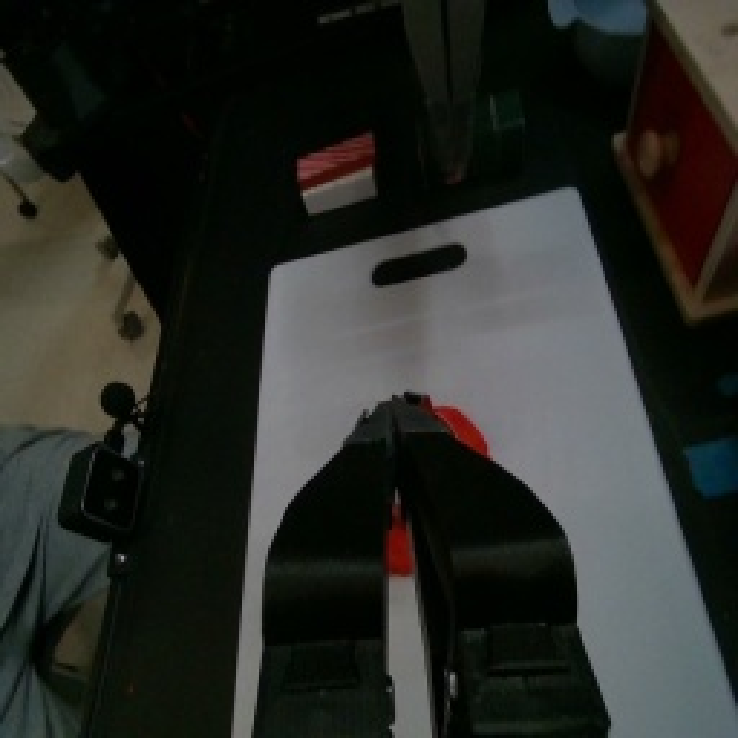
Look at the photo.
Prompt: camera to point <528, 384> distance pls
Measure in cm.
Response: 32.0 centimeters

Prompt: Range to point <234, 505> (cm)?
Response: 33.6 centimeters

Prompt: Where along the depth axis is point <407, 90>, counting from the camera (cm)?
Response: 54.0 centimeters

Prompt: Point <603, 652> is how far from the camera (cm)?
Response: 23.7 centimeters

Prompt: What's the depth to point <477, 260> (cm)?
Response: 38.7 centimeters

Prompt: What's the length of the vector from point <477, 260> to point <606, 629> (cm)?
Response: 23.0 centimeters

